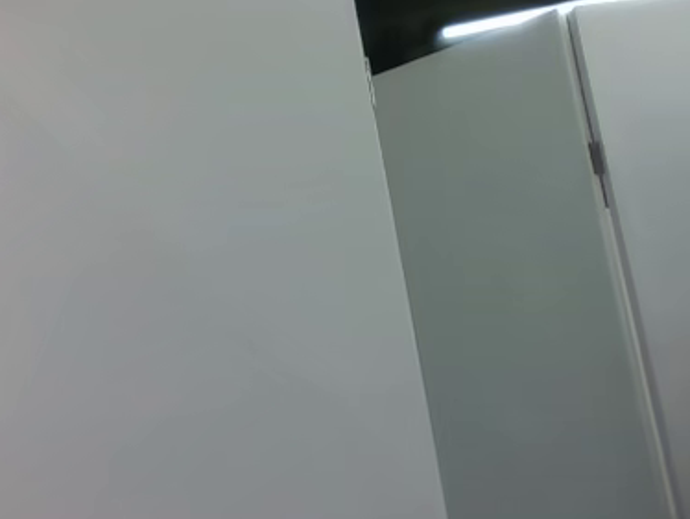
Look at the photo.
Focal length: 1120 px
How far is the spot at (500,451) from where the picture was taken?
149.6 cm
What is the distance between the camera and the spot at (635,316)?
146.0 cm
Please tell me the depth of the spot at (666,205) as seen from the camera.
146.4 cm
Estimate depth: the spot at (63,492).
86.3 cm
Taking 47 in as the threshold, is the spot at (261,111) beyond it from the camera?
nope
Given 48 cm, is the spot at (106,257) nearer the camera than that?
nope
